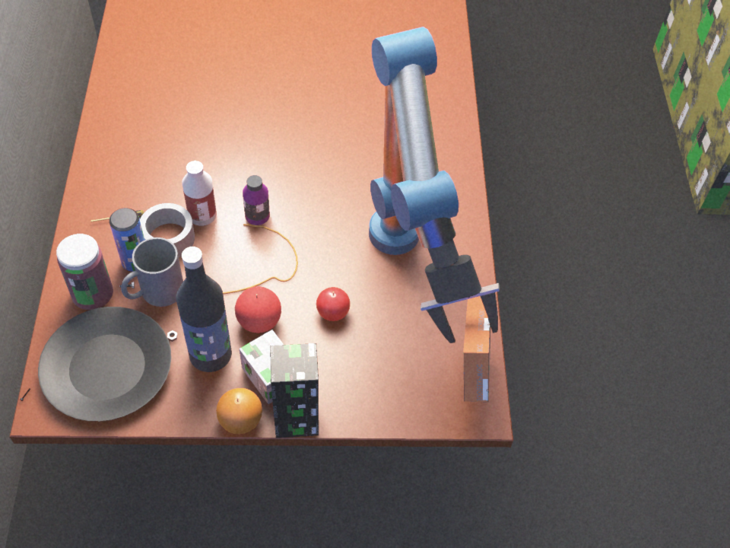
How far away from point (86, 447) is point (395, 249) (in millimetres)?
1212

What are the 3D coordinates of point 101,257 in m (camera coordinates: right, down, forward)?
(-0.462, -0.029, 1.651)

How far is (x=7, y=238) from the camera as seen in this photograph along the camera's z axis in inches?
93.30

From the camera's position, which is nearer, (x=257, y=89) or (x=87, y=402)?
(x=87, y=402)

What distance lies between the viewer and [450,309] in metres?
1.759

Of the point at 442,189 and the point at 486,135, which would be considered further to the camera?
the point at 486,135

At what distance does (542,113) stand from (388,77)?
6.410 ft

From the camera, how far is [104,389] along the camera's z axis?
1632 millimetres

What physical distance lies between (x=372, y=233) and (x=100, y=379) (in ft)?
1.865

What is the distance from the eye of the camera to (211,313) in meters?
1.516

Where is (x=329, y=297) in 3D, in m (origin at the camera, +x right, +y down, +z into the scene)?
(-0.064, 0.043, 1.695)

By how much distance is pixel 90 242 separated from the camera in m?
1.640

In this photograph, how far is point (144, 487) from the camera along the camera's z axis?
2487mm

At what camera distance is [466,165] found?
77.34 inches

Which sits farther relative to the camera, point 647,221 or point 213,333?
point 647,221

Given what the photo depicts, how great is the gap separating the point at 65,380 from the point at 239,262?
386mm

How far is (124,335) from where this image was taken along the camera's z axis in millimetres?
1694
